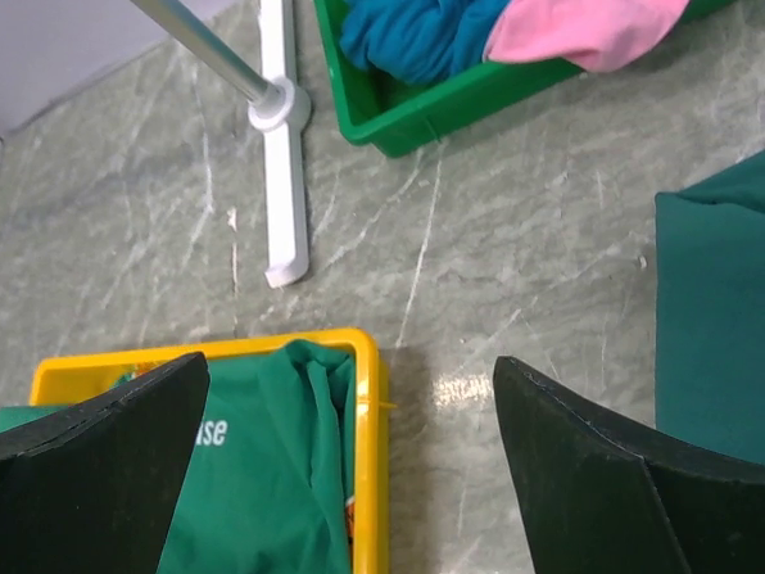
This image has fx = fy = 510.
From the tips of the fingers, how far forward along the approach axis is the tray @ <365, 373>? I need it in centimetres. 9.7 cm forward.
